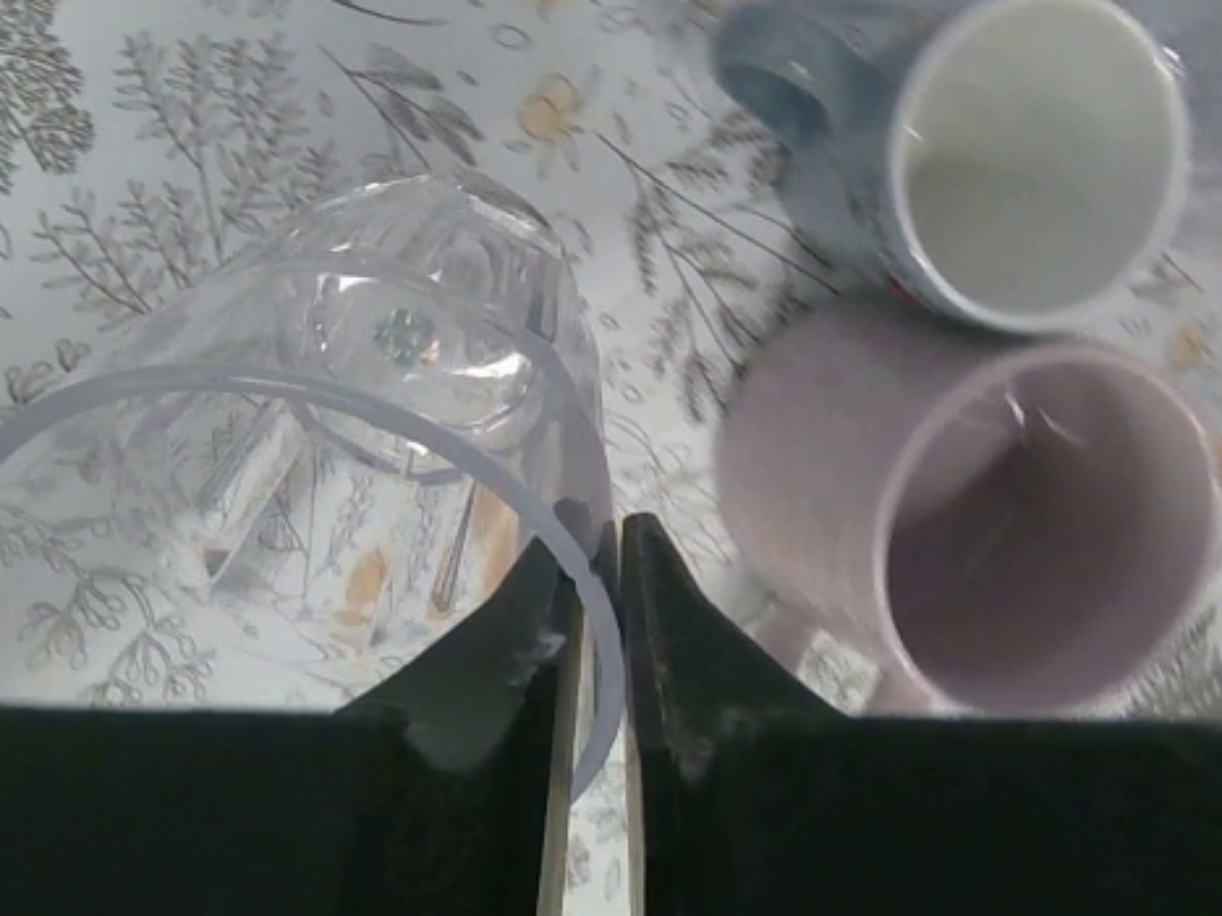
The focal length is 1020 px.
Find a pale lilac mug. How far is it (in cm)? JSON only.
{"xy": [985, 509], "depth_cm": 30.9}
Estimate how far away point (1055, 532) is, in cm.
28.7
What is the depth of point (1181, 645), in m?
0.349
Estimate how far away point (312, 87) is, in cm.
25.2
